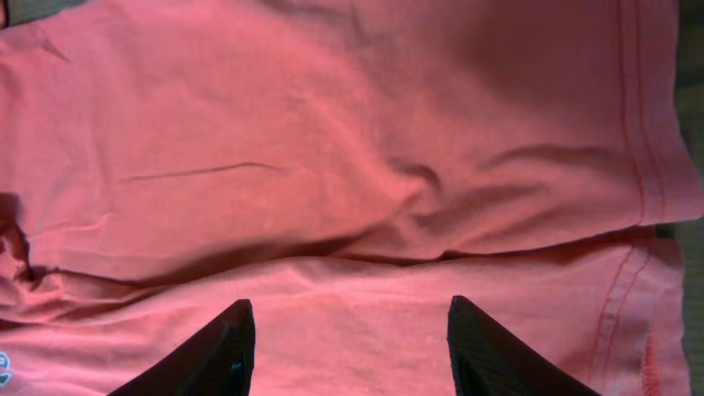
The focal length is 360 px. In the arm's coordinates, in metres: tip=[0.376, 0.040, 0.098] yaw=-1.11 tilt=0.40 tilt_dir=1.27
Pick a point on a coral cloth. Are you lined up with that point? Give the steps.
Coral cloth: pixel (238, 132)
Going straight down, the gripper lands at: (408, 231)
Offset right in the picture ≈ -0.106 m
Offset up in the picture ≈ 0.055 m
Picture right, in the arm's axes = (cos(yaw), sin(yaw)) = (cos(-1.11), sin(-1.11)) = (0.445, -0.896)
Picture up, in the arm's axes = (-sin(yaw), cos(yaw)) = (0.896, 0.445)
Move = offset right × picture right + offset up × picture up = -0.106 × (0.445, -0.896) + 0.055 × (0.896, 0.445) = (0.002, 0.119) m
New position = tip + move = (0.376, 0.040) + (0.002, 0.119) = (0.378, 0.159) m
Distance to move = √(0.002² + 0.119²) = 0.119 m
Lined up (within 0.02 m)? 0.119 ≥ 0.02, so no
